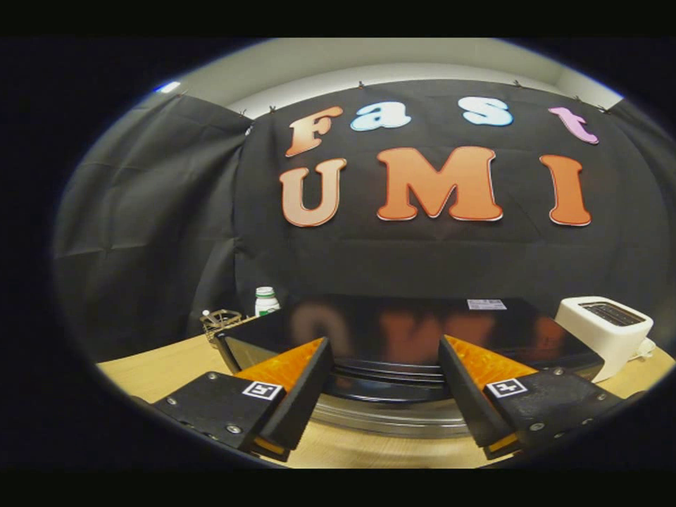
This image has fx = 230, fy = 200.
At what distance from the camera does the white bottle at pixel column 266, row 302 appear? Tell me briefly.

It's about 49.2 cm away.

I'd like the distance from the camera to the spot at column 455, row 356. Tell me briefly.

Depth: 10.5 cm.

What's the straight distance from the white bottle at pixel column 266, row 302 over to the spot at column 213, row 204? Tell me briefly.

Looks like 79.0 cm.

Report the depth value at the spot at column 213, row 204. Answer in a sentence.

The camera is 98.6 cm from the spot at column 213, row 204.

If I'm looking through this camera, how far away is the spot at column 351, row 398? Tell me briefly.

Around 11.8 cm.

